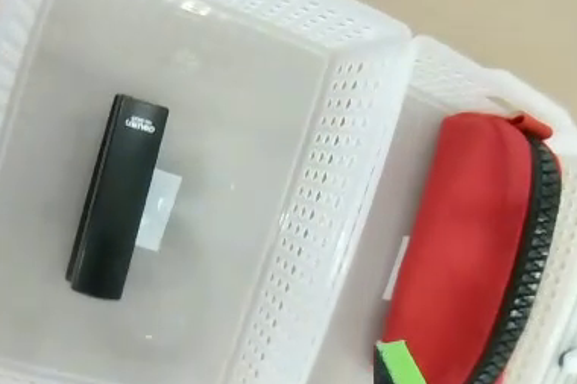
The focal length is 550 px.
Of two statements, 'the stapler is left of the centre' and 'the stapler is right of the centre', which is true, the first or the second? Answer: The first.
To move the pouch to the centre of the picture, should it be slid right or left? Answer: Left.
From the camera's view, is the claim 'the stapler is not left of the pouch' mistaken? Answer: Yes.
